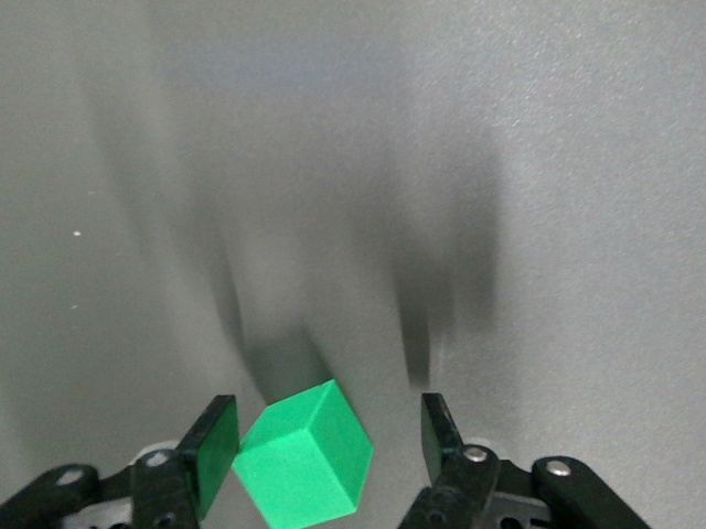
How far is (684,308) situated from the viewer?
0.455 feet

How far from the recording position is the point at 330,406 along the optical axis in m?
0.157

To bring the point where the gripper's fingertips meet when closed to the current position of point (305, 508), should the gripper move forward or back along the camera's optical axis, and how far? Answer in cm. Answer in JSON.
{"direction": "back", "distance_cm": 2.3}

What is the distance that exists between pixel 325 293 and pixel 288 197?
39 millimetres

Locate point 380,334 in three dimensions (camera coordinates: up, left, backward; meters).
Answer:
(-0.025, -0.009, -0.163)

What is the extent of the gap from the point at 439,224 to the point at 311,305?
2.27 inches

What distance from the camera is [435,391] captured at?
0.164 m

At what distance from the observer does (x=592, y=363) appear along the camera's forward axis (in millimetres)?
149

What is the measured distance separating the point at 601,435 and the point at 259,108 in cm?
17.1

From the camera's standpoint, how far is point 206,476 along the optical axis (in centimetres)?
12.5

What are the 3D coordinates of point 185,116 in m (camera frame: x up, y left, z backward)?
(0.057, 0.064, -0.159)

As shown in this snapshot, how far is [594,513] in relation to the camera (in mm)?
89

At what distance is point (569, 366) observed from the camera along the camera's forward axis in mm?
151

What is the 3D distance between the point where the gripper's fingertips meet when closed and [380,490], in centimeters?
4.0

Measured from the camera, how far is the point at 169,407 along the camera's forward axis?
19.1 centimetres

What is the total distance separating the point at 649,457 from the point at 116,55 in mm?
245

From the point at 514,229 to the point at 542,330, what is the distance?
37 millimetres

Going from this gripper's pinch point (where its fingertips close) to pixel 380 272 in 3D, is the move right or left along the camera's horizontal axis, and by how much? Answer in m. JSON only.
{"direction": "right", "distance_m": 0.019}

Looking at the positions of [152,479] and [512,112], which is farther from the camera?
[512,112]

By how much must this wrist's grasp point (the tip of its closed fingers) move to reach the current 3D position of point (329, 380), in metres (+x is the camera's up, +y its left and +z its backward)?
(0.018, 0.001, -0.007)

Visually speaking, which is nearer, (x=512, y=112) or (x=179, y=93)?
(x=512, y=112)

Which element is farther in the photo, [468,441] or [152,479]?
[468,441]

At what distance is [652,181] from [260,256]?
0.136 m

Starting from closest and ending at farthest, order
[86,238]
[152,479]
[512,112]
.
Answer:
[152,479], [512,112], [86,238]

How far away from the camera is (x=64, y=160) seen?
17.4cm

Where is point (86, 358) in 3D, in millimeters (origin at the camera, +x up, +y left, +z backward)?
(-41, 124, -195)

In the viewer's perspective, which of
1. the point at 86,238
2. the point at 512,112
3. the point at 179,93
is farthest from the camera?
the point at 86,238
